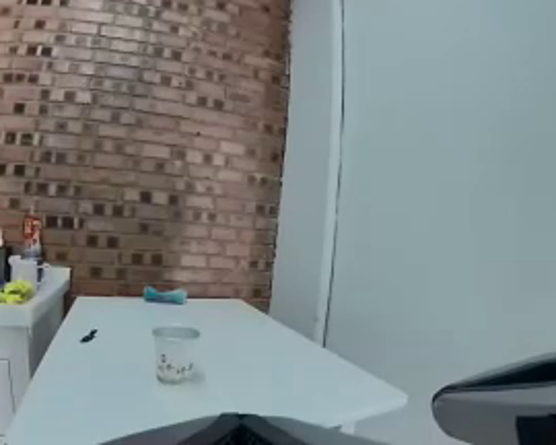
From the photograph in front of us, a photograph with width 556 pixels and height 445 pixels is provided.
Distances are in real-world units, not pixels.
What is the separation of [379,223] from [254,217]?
60.5 centimetres

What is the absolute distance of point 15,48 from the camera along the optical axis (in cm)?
88.9

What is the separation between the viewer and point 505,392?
0.130 m

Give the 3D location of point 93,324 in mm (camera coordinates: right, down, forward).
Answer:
(-444, 241, 642)

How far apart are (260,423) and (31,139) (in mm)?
1284

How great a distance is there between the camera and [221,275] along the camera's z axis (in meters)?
1.256

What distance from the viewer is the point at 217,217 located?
1252mm

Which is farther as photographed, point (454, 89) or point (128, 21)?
point (128, 21)

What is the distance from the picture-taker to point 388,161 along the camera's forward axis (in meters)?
0.855

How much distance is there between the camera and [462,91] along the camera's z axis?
2.178 ft

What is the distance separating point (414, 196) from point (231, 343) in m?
0.571

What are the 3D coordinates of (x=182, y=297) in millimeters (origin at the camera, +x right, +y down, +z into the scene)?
(-313, 246, 965)

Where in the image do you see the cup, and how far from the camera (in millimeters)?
[178, 353], 405 millimeters

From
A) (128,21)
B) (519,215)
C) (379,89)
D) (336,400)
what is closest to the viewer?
(336,400)

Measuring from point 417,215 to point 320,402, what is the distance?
20.31 inches

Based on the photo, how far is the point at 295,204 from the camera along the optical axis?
1.259m

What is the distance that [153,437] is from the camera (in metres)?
0.079

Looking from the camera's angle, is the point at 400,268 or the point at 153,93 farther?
the point at 153,93
